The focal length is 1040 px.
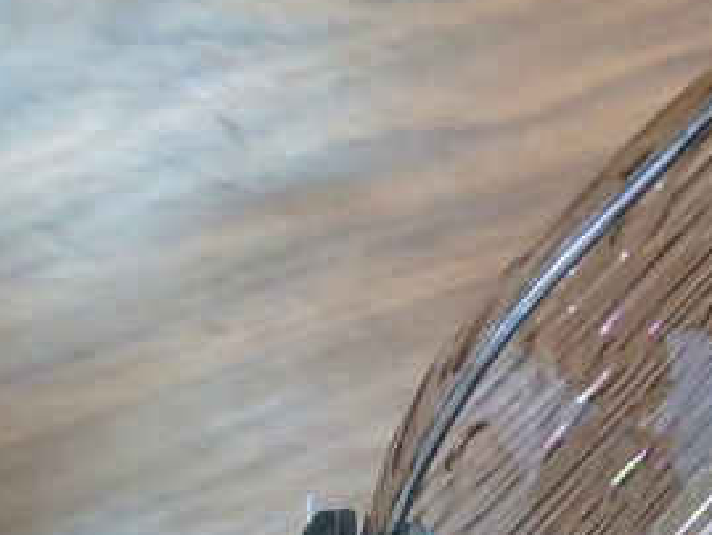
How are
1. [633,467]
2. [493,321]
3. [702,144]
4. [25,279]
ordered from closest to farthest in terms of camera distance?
[493,321] → [702,144] → [633,467] → [25,279]

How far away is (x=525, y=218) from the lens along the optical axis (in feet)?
0.825

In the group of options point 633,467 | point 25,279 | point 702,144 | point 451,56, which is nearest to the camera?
point 702,144

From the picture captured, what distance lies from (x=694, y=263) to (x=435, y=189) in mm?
92

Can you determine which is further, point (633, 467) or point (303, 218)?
point (303, 218)

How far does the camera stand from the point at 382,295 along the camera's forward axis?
23.4cm

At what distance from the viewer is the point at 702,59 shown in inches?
10.91

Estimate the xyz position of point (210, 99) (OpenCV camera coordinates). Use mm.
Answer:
(-29, -34, 217)

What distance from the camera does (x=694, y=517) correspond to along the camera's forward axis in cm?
17.8

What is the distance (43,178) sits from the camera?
0.663ft

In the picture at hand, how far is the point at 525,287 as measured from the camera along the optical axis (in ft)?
0.412

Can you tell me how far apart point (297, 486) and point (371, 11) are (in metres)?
0.105

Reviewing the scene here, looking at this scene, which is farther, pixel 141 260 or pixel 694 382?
pixel 141 260

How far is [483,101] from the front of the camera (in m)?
0.246

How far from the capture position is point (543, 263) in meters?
0.128

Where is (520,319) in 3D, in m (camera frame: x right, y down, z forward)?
(0.020, 0.006, 0.124)

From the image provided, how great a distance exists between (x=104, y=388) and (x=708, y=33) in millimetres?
183

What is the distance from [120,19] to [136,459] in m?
0.086

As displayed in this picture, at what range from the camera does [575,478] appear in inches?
6.25

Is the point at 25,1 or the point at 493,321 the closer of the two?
the point at 493,321

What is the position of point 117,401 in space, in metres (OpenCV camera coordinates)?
(-0.047, 0.027, 0.208)

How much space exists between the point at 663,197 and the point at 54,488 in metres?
0.129

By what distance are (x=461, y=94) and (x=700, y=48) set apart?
0.253 ft
